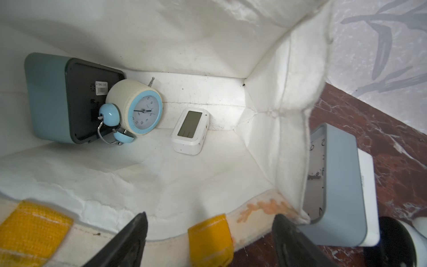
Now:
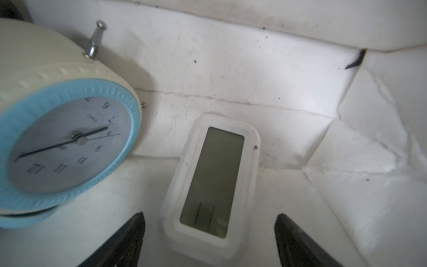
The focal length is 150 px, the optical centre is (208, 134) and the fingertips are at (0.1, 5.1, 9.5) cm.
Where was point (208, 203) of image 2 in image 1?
[187, 130]
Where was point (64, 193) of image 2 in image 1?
[142, 129]
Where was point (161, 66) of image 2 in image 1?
[169, 91]
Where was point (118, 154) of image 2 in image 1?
[154, 123]
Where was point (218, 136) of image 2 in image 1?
[192, 113]
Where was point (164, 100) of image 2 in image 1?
[170, 105]
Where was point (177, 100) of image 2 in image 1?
[176, 105]
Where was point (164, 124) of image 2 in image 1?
[170, 116]
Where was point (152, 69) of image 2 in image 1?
[166, 93]
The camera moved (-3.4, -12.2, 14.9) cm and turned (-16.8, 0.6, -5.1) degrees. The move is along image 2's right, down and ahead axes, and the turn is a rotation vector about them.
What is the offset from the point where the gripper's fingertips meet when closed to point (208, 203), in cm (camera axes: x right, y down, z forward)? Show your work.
Match in image 1: (187, 130)
Lens distortion: small
Without the rotation = (187, 130) rotated by (16.8, -0.6, 5.1) degrees = (187, 82)
Parallax in y = 82 − 203 = -121 px
Pixels from centre = 82 − 134 = -52 px
Depth = (focal length × move down − pixels from centre × move ahead) ÷ parallax = (150 × (-12.2) − (-52) × 14.9) ÷ (-121) = (-1830 − (-774.8)) ÷ (-121) = -1055.2 ÷ (-121) = 8.7 cm
Right of the camera ≈ 0.0 cm
Down from the camera ≈ 3.7 cm
Offset = (right, down, depth) − fingertips = (0.0, 3.7, 8.7) − (0.1, 5.1, 9.5) = (-0.1, -1.4, -0.8) cm
Between the fingers? maybe
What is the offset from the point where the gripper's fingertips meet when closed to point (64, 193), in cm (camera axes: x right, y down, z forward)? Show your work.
Match in image 1: (142, 129)
Lens distortion: small
Without the rotation = (142, 129) rotated by (16.8, -0.6, 5.1) degrees = (139, 77)
Parallax in y = 77 − 193 = -116 px
Pixels from centre = 77 − 134 = -57 px
Depth = (focal length × move down − pixels from centre × move ahead) ÷ parallax = (150 × (-12.2) − (-57) × 14.9) ÷ (-116) = (-1830 − (-849.3)) ÷ (-116) = -980.7 ÷ (-116) = 8.5 cm
Right of the camera ≈ -8.1 cm
Down from the camera ≈ 3.1 cm
Offset = (right, down, depth) − fingertips = (-8.1, 3.1, 8.5) − (0.1, 5.1, 9.5) = (-8.2, -2.0, -1.0) cm
Between the fingers? no
